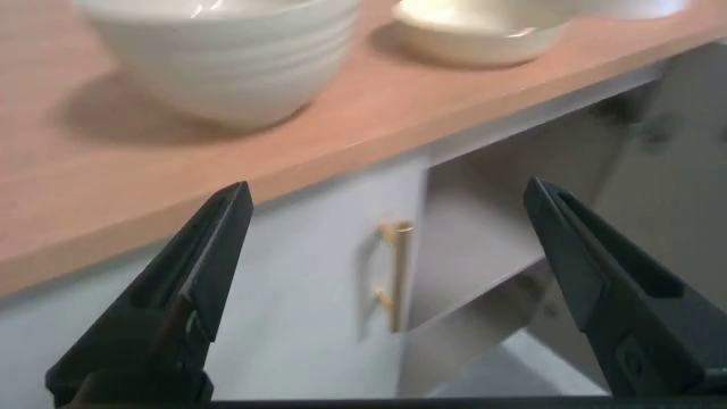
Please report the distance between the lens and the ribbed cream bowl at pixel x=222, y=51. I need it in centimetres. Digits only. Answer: 17.4
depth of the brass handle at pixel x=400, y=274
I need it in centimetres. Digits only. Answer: 35.0
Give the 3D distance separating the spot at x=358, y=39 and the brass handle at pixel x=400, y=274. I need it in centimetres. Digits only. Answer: 22.3
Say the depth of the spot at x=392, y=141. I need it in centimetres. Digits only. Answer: 24.7
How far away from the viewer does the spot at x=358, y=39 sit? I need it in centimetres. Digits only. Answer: 34.5
